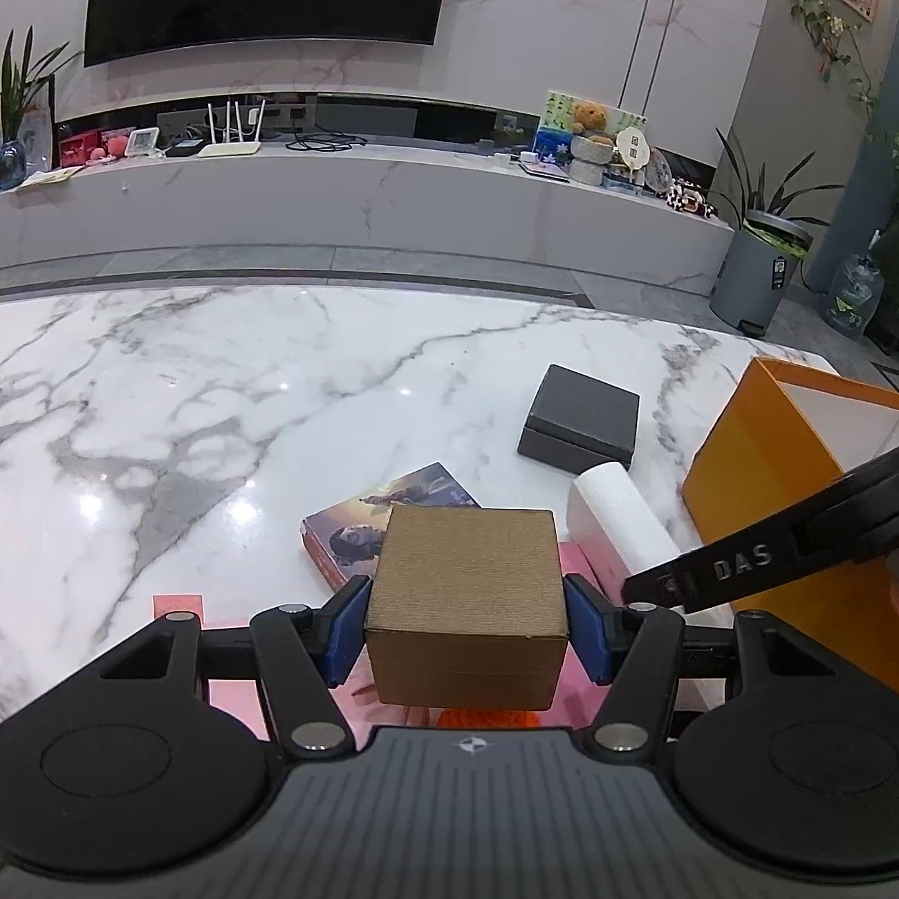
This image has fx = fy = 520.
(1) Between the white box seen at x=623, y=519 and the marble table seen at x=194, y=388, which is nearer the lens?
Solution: the white box
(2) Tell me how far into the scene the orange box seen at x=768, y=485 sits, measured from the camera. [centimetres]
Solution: 25.6 cm
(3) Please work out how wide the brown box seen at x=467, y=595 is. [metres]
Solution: 0.049 m
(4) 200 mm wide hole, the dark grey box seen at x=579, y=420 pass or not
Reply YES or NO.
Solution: YES
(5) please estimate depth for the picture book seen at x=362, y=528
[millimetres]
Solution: 249 mm
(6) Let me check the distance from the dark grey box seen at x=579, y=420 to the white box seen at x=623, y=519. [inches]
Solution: 4.0 in
